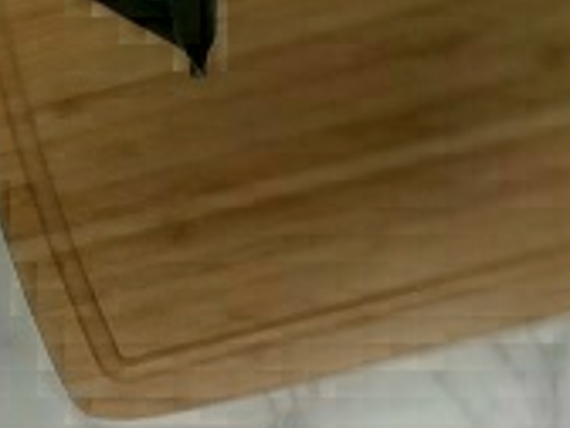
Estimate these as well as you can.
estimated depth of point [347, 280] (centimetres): 40.3
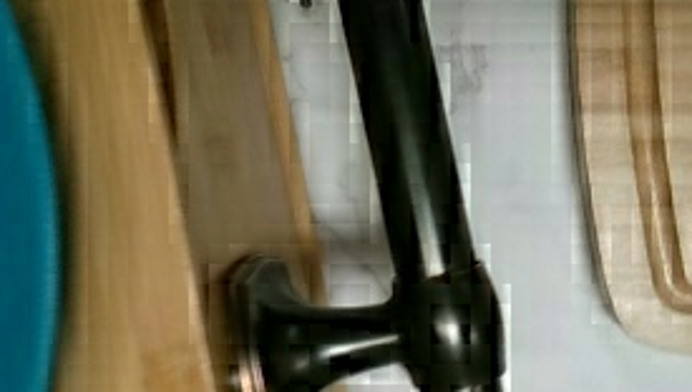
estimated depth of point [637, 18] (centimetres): 25.4
